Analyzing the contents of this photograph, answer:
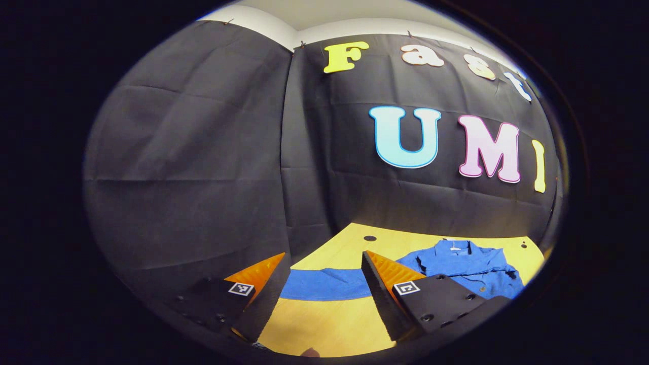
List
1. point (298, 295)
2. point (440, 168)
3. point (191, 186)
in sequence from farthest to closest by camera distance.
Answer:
point (440, 168) > point (191, 186) > point (298, 295)

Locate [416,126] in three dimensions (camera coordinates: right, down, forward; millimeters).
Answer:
(409, -300, 605)

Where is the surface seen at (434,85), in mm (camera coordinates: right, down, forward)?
(525, -542, 500)

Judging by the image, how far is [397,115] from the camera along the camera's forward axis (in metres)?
0.636

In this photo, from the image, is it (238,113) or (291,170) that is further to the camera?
(291,170)

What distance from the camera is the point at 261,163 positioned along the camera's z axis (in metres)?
0.768

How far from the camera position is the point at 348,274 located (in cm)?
38.6

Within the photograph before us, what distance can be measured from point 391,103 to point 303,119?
50.0cm

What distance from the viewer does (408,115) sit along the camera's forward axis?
0.610 metres

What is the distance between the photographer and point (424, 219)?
66.1 cm

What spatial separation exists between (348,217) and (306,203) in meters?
0.259

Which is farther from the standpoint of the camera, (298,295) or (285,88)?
(285,88)

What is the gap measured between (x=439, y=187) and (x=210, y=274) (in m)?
1.133

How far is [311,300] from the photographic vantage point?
0.289 meters

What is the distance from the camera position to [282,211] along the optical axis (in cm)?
88.6

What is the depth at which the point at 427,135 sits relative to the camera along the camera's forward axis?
1.916 ft

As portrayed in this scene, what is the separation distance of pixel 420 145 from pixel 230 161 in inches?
33.37
